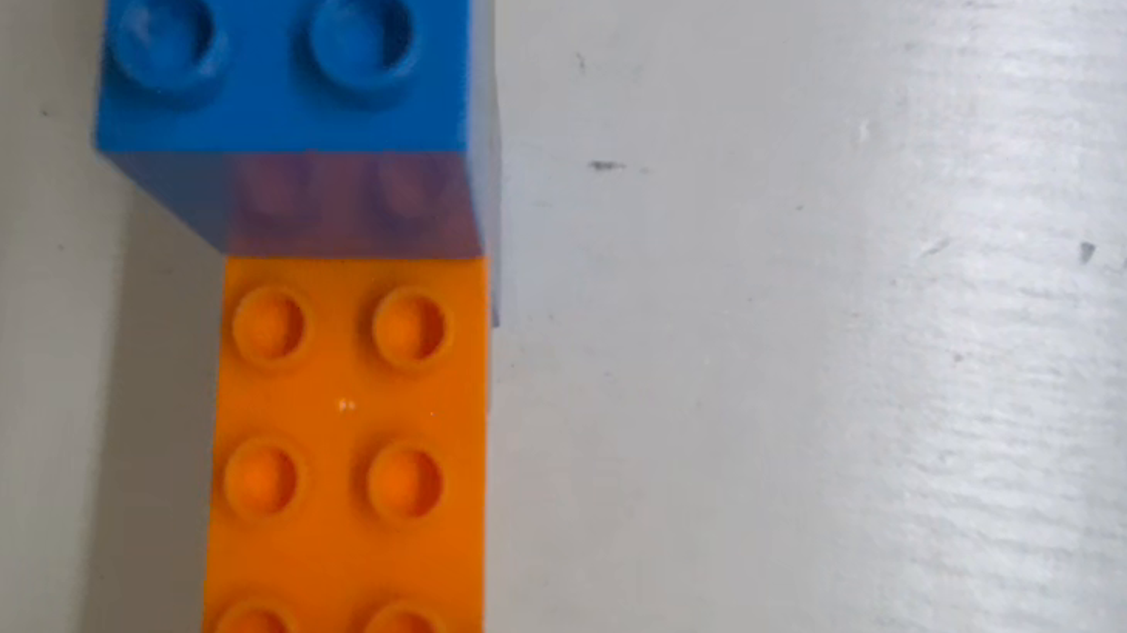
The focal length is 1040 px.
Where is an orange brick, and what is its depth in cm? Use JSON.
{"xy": [351, 397], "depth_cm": 12.5}
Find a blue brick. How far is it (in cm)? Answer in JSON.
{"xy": [300, 102], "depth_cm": 9.5}
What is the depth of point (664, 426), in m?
0.178
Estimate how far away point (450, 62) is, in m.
0.094
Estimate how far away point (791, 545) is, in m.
0.175
